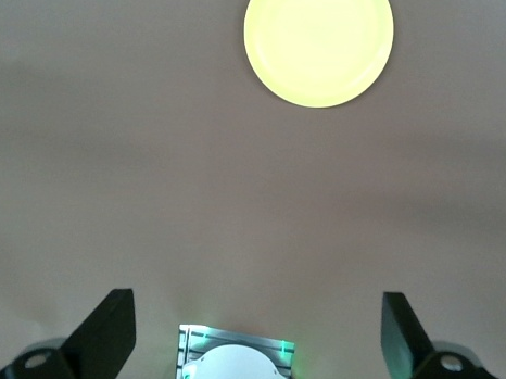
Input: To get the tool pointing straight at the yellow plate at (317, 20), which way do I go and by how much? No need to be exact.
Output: Right by 5 centimeters, then up by 18 centimeters
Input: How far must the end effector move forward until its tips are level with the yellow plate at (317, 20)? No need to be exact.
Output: Around 39 centimeters
